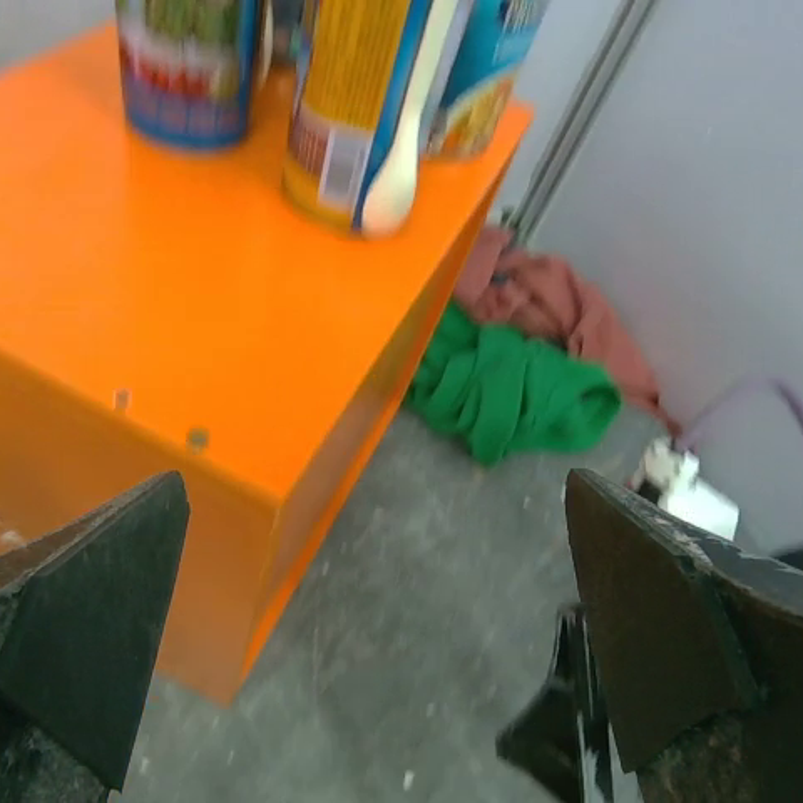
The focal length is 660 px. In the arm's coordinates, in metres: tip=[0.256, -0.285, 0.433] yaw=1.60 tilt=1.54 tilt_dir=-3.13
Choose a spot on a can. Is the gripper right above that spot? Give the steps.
Can: pixel (189, 51)
Going straight down, the gripper lands at: (225, 771)
Gap right in the image: about -0.076 m
Gap up in the image: about 0.216 m
Image right, in the arm's axes = (cos(yaw), sin(yaw)) = (cos(1.60), sin(1.60)) = (-0.029, 1.000)
Image up, in the arm's axes = (-sin(yaw), cos(yaw)) = (-1.000, -0.029)
Move = gap right * image right + gap up * image up = -0.076 * (-0.029, 1.000) + 0.216 * (-1.000, -0.029) = (-0.214, -0.082) m
Goal = tip + move = (0.256, -0.285) + (-0.214, -0.082) = (0.042, -0.367) m
Length of the move = sqrt((-0.214)^2 + (-0.082)^2) = 0.229 m
Lined up (within 0.02 m)? 0.229 >= 0.02, so no
